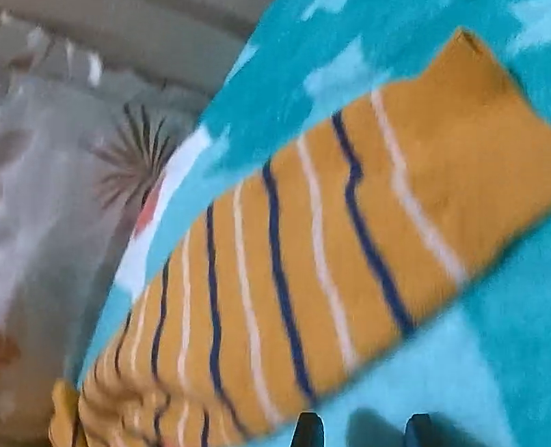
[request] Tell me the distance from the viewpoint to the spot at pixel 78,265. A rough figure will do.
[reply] I'd estimate 36cm.
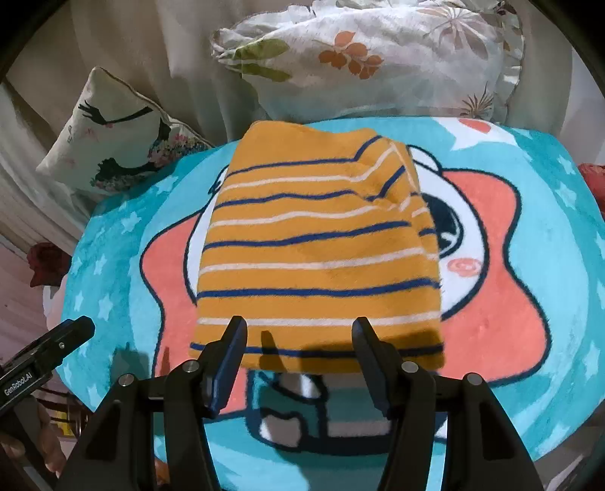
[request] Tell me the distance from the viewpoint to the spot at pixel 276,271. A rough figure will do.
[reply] I'd estimate 16cm.
